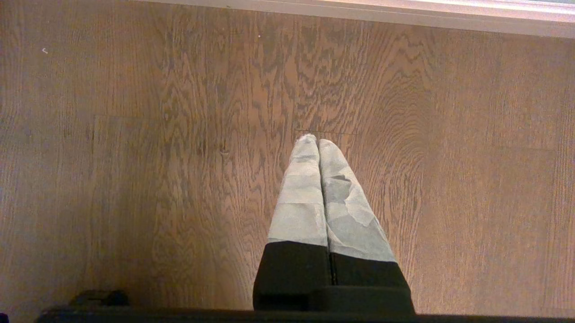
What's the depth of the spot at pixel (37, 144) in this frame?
about 55.7 cm
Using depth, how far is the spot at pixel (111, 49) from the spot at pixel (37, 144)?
about 23.5 cm
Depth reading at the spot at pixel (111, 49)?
about 55.2 cm
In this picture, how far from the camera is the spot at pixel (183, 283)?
about 57.8 cm
